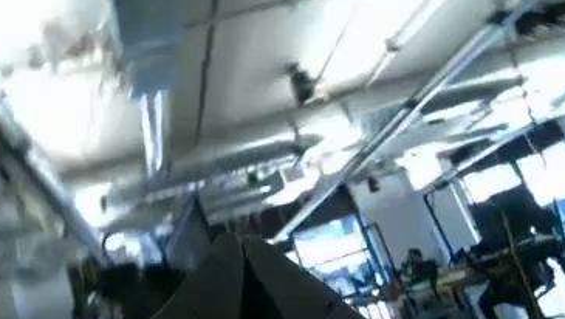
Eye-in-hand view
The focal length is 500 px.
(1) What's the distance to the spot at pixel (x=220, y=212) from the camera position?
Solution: From where the picture was taken, the spot at pixel (x=220, y=212) is about 4.222 m away.
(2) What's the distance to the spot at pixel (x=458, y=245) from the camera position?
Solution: From where the picture was taken, the spot at pixel (x=458, y=245) is about 4.589 m away.
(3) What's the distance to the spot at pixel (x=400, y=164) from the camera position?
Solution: From where the picture was taken, the spot at pixel (x=400, y=164) is about 4.916 m away.
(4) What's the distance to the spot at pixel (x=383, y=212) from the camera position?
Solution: From where the picture was taken, the spot at pixel (x=383, y=212) is about 4.758 m away.
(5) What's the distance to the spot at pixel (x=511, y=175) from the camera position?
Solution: From where the picture was taken, the spot at pixel (x=511, y=175) is about 4.781 m away.
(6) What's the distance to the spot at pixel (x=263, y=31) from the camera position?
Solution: From where the picture was taken, the spot at pixel (x=263, y=31) is about 2.796 m away.
